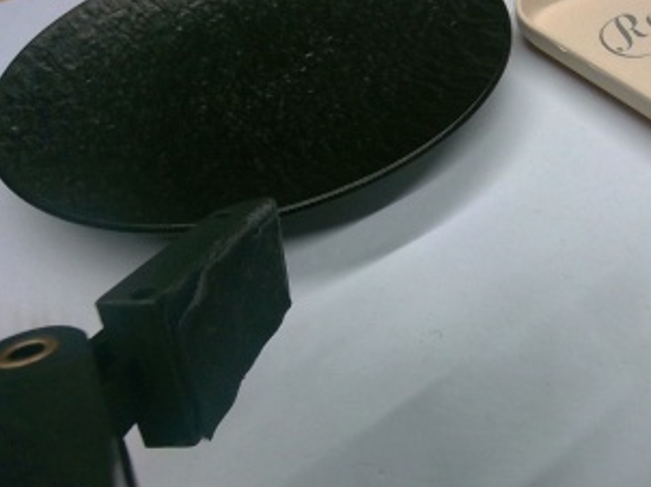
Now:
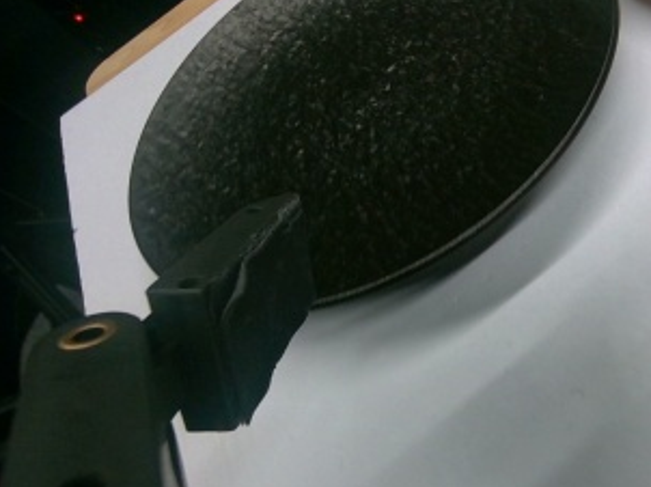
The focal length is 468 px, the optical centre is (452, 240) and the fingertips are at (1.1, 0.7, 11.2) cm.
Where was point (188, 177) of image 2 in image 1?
[68, 107]
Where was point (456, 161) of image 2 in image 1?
[357, 133]
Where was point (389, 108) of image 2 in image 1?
[301, 86]
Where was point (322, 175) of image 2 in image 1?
[223, 129]
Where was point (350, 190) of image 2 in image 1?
[250, 145]
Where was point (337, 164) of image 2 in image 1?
[240, 123]
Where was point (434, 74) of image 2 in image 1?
[349, 66]
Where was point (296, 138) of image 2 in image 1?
[201, 95]
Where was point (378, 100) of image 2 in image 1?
[292, 77]
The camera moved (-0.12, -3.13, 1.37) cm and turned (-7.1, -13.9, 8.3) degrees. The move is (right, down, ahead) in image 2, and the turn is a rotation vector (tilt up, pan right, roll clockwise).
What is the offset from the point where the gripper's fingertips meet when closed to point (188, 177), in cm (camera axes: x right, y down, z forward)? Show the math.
In image 1: (68, 107)
Lens distortion: small
With the camera's turn undone = (68, 107) rotated by (7.1, 13.9, -8.3) degrees = (204, 111)
Shift in y = 111 − 177 = -66 px
Pixels from centre = 111 − 240 = -129 px
Depth = (focal length × move down − pixels from centre × move ahead) / shift = (468 × (-3.13) − (-129) × 1.37) / (-66) = (-1464.84 − (-176.73)) / (-66) = -1288.11 / (-66) = 19.5 cm
Right of the camera = (x − centre x) × depth / focal length = (188 − 452) × 19.5 / 468 = -11.0 cm
Down from the camera = (y − centre y) × depth / focal length = (177 − 240) × 19.5 / 468 = -2.6 cm
Offset = (right, down, depth) − fingertips = (-11.0, -2.6, 19.5) − (1.1, 0.7, 11.2) = (-12.1, -3.3, 8.3) cm
Would the fingertips close on that exact spot? no
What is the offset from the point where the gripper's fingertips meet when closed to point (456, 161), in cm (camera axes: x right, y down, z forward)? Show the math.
In image 1: (357, 133)
Lens distortion: small
With the camera's turn undone = (357, 133) rotated by (7.1, 13.9, -8.3) degrees = (451, 80)
Shift in y = 80 − 161 = -81 px
Pixels from centre = 80 − 240 = -160 px
Depth = (focal length × move down − pixels from centre × move ahead) / shift = (468 × (-3.13) − (-160) × 1.37) / (-81) = (-1464.84 − (-219.2)) / (-81) = -1245.64 / (-81) = 15.4 cm
Right of the camera = (x − centre x) × depth / focal length = (456 − 452) × 15.4 / 468 = 0.1 cm
Down from the camera = (y − centre y) × depth / focal length = (161 − 240) × 15.4 / 468 = -2.6 cm
Offset = (right, down, depth) − fingertips = (0.1, -2.6, 15.4) − (1.1, 0.7, 11.2) = (-1.0, -3.3, 4.2) cm
Would the fingertips close on that exact spot? no
